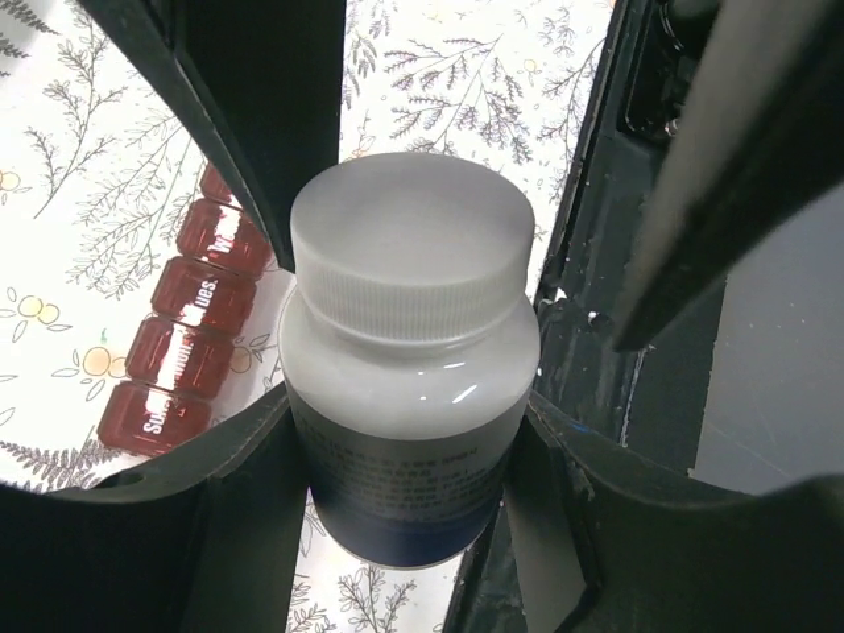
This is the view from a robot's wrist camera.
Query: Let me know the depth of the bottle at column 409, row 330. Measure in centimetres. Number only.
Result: 7.5
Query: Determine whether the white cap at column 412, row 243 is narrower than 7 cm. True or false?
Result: true
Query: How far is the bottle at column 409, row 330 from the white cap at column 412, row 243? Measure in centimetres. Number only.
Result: 1.3
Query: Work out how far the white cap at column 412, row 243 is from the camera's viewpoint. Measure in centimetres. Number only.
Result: 7.6
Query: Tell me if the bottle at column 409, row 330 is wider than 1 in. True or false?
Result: true
